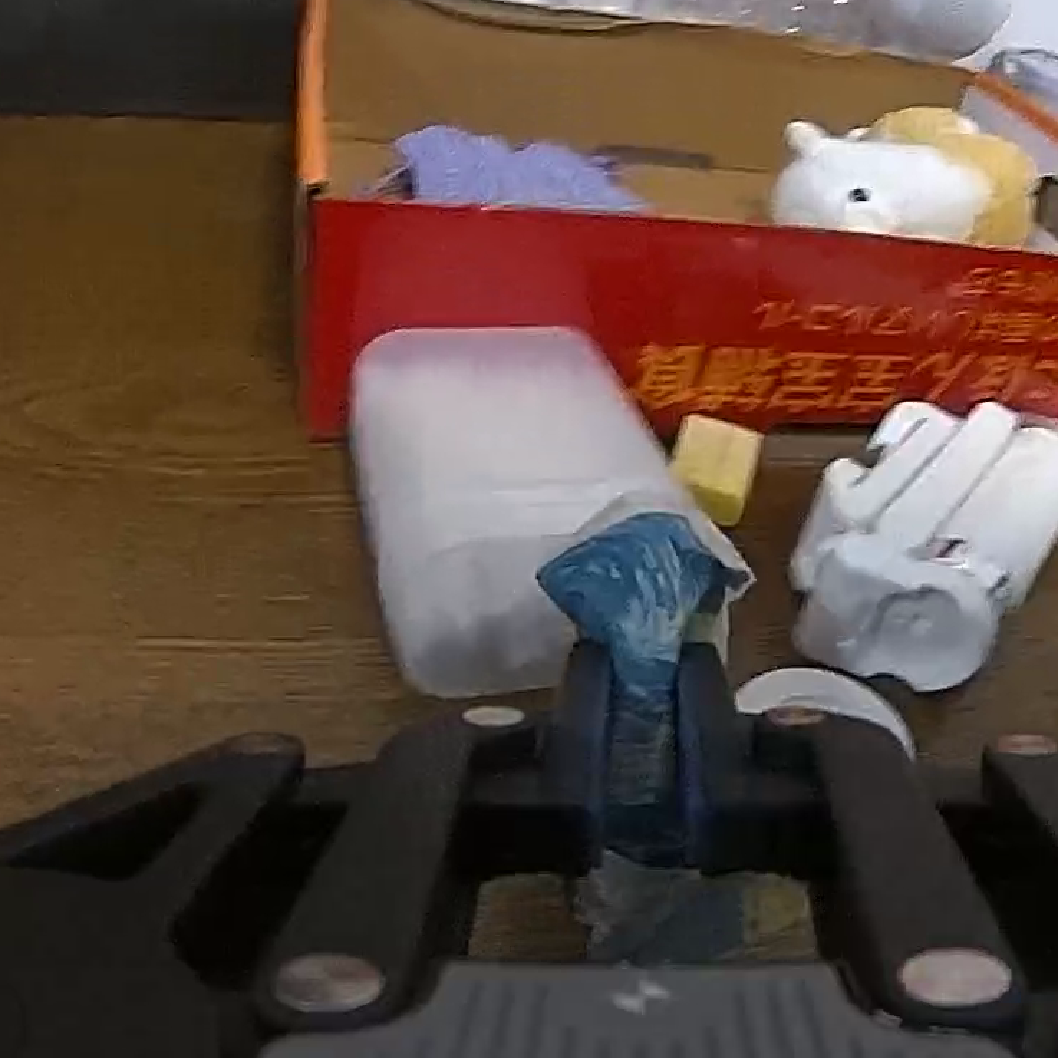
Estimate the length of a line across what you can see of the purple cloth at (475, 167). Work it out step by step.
Real span ≈ 9.3 cm
Endpoints: (393, 160), (619, 181)
Span in the image = √((619 − 393)² + (181 − 160)²) = 227 px
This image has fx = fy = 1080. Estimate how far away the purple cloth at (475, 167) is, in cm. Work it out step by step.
Depth = focal length × real span / span in the image = 1080 × 9.3 / 227 = 44.2 cm
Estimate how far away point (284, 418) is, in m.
0.280
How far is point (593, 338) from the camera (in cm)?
27.5
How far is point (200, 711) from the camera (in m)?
0.196
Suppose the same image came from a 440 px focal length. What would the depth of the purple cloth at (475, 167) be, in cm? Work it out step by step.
Depth = focal length × real span / span in the image = 440 × 9.3 / 227 = 18.0 cm
